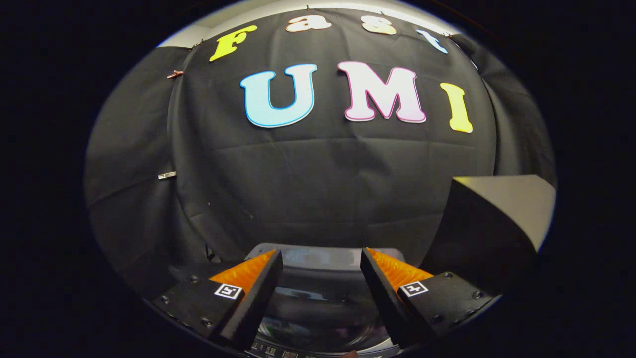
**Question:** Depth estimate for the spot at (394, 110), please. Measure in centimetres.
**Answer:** 53.5

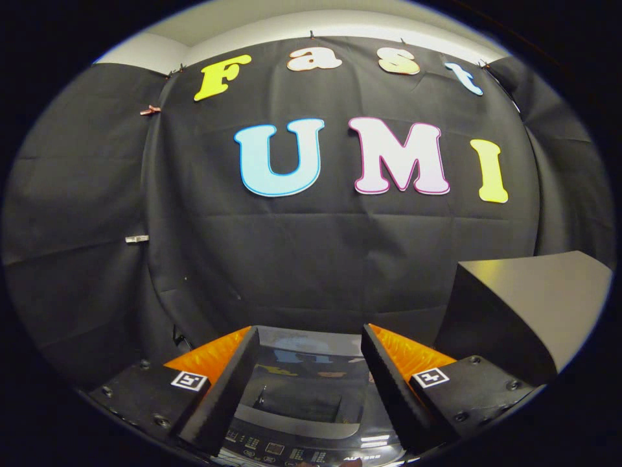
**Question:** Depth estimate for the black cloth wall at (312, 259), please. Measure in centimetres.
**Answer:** 71.0

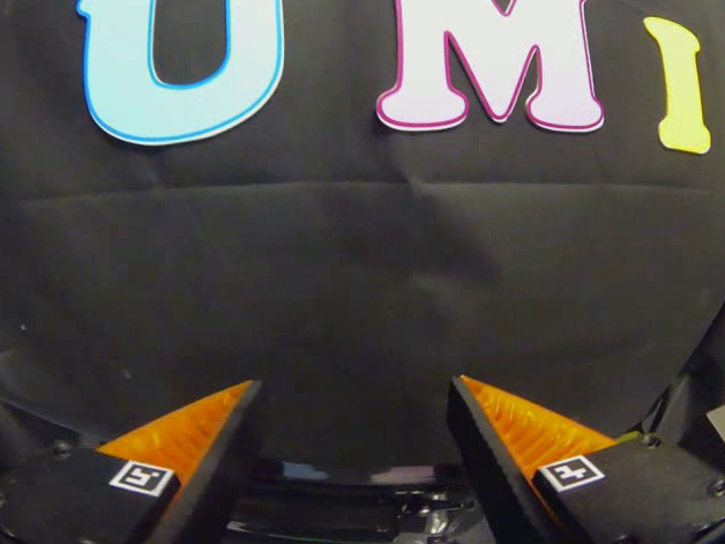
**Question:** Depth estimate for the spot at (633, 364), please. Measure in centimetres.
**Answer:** 67.0

